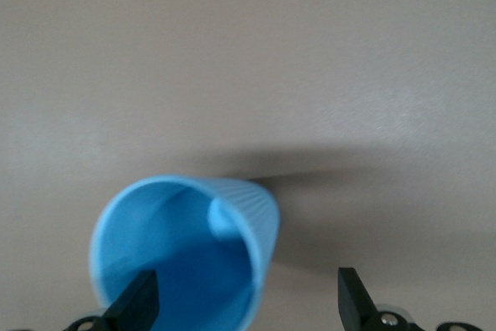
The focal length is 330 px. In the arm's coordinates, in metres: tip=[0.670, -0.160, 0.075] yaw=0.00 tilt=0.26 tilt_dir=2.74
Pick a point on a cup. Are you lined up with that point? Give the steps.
Cup: pixel (187, 257)
Spot straight below the gripper: (266, 252)
Gap right in the image ≈ -0.054 m
Gap up in the image ≈ -0.006 m
Image right, in the arm's axes = (cos(yaw), sin(yaw)) = (cos(0.00), sin(0.00)) = (1.000, 0.000)
Image up, in the arm's axes = (-sin(yaw), cos(yaw)) = (0.000, 1.000)
Move = gap right × image right + gap up × image up = -0.054 × (1.000, 0.000) + (-0.006) × (0.000, 1.000) = (-0.054, -0.006) m
Target = tip + move = (0.670, -0.160) + (-0.054, -0.006) = (0.616, -0.166) m
Length of the move = √((-0.054)² + (-0.006)²) = 0.054 m
Lined up (within 0.02 m)? 0.054 ≥ 0.02, so no
